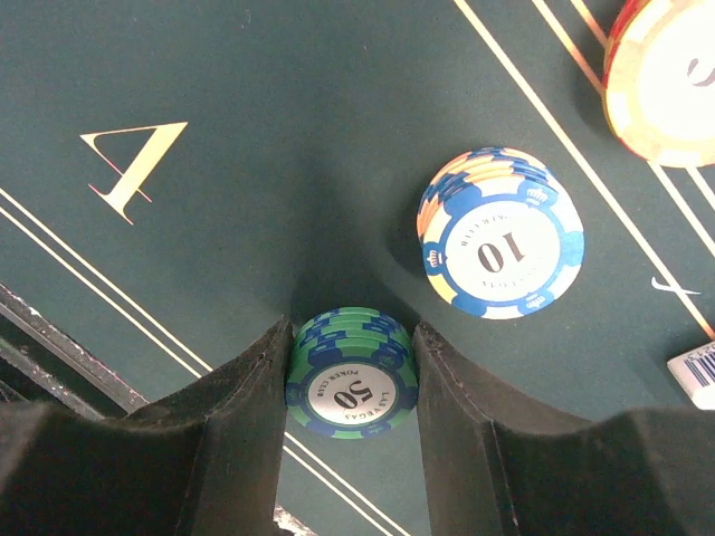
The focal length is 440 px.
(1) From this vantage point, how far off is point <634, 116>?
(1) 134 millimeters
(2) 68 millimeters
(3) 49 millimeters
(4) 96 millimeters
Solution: (4) 96 millimeters
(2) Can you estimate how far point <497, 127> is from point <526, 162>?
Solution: 13 millimeters
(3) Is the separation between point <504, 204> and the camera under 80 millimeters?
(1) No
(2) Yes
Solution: (1) No
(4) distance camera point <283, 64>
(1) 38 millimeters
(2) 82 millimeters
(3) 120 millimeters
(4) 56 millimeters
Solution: (3) 120 millimeters
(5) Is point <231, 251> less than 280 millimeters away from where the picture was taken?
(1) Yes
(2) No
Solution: (1) Yes
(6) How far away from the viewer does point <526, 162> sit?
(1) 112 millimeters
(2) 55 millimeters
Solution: (1) 112 millimeters
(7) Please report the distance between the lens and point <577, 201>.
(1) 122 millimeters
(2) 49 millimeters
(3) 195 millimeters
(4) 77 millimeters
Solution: (1) 122 millimeters
